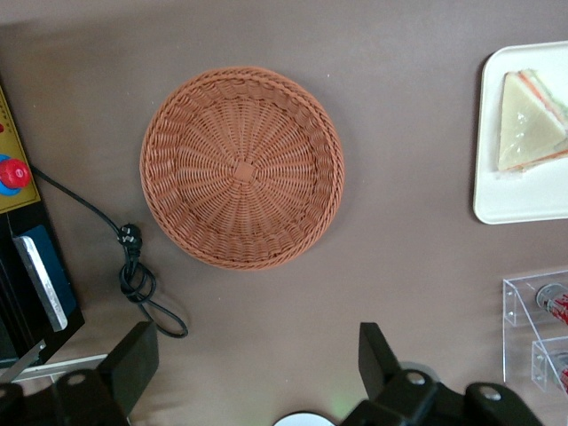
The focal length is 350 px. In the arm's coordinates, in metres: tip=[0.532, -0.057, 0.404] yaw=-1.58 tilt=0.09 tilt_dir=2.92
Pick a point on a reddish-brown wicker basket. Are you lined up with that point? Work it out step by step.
Reddish-brown wicker basket: pixel (241, 160)
Going straight down, the gripper lands at: (281, 189)
Error right in the picture ≈ -0.059 m
Error up in the picture ≈ 0.046 m
Picture right, in the arm's axes = (cos(yaw), sin(yaw)) = (cos(-1.58), sin(-1.58)) = (-0.009, -1.000)
Picture up, in the arm's axes = (-sin(yaw), cos(yaw)) = (1.000, -0.009)
Move = error right · picture right + error up · picture up = -0.059 · (-0.009, -1.000) + 0.046 · (1.000, -0.009) = (0.047, 0.059) m
Target = tip + move = (0.532, -0.057) + (0.047, 0.059) = (0.579, 0.002) m
Distance to move = √(0.047² + 0.059²) = 0.075 m
Lined up (within 0.02 m)? 0.075 ≥ 0.02, so no
